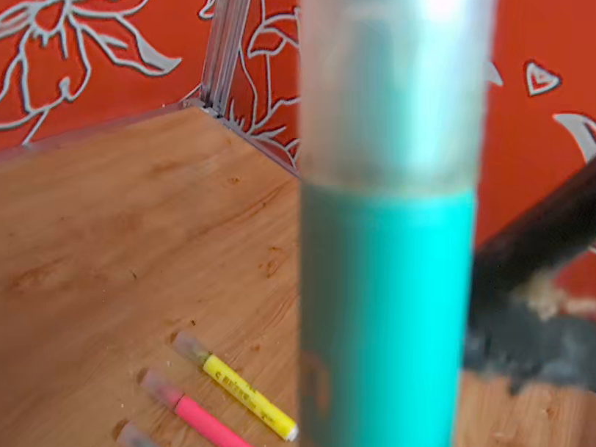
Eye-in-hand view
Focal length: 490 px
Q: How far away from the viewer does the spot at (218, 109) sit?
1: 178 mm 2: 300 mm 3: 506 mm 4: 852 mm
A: 4
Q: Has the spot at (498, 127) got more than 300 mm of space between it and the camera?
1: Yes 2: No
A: 1
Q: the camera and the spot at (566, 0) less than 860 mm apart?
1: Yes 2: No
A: 1
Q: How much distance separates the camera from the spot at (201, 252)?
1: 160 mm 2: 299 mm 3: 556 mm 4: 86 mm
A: 3
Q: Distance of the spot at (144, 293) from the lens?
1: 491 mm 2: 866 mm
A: 1
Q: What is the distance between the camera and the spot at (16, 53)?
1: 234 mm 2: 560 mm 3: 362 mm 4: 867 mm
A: 2
